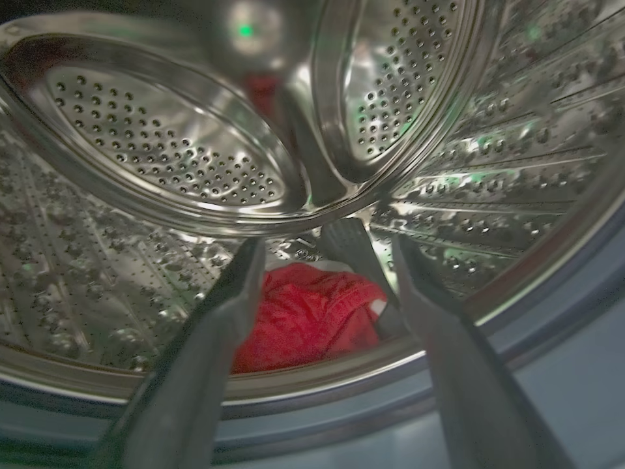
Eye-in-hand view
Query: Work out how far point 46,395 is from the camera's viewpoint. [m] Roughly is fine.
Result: 0.15 m
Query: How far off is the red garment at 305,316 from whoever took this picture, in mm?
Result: 274 mm
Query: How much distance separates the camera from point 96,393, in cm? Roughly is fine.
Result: 16 cm
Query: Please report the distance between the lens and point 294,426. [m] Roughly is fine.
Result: 0.20 m
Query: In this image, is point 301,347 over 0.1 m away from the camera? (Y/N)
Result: Y
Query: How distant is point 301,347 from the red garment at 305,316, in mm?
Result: 30 mm
